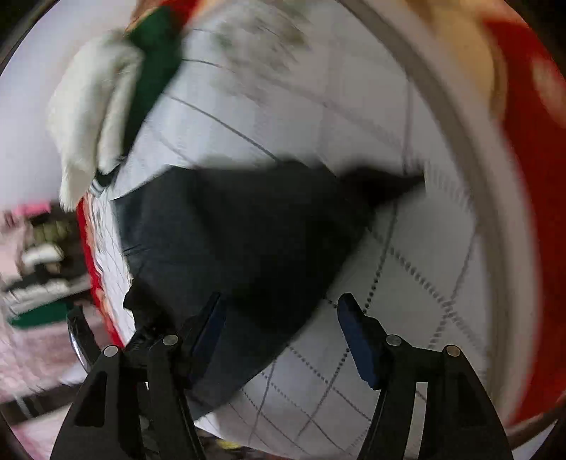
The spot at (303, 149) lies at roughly 5in from the camera.
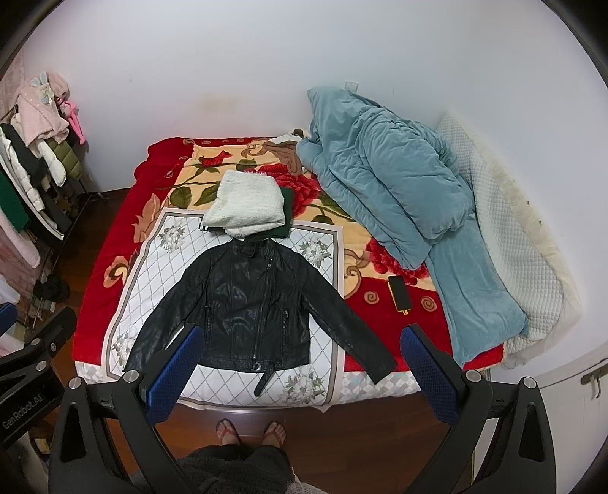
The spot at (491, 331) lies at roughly 26in from the camera.
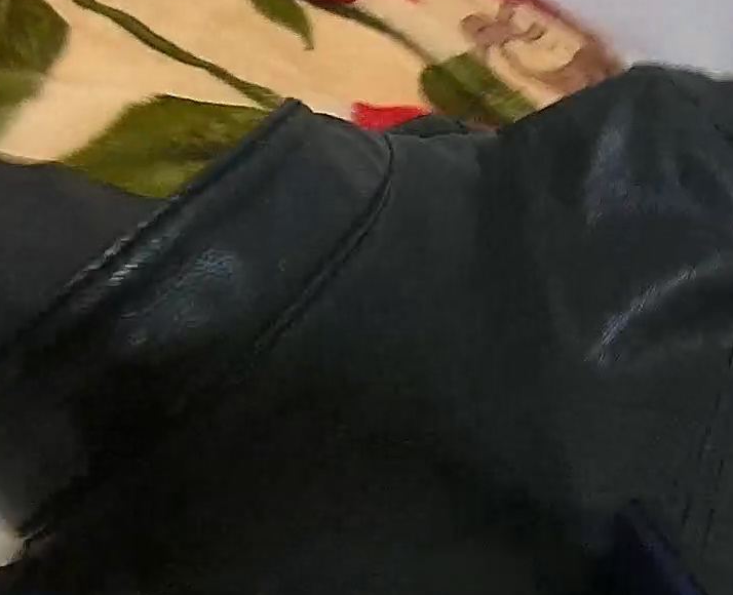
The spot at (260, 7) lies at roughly 19in from the camera.
